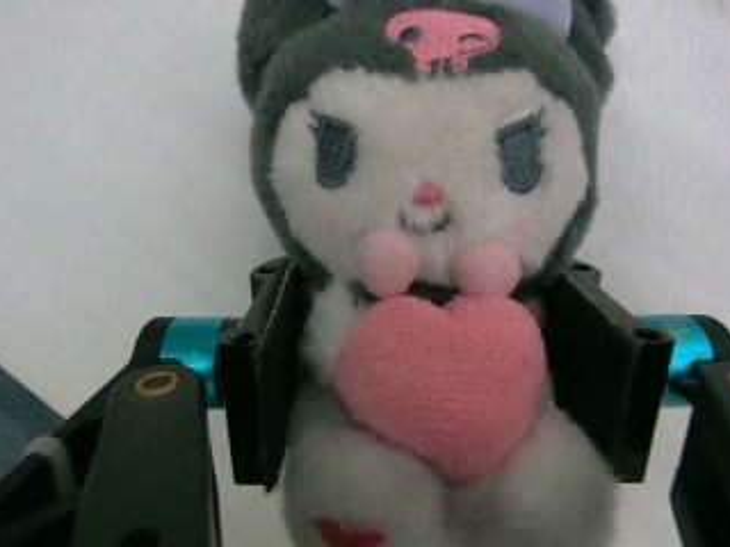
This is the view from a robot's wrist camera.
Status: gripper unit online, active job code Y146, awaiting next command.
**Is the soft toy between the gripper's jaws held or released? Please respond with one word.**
Held

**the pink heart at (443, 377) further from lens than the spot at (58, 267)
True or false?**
False

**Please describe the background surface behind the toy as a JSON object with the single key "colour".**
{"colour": "white"}

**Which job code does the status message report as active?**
Job code Y146

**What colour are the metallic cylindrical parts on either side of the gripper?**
The metallic cylindrical parts are turquoise blue.

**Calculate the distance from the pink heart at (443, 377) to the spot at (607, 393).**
28 mm

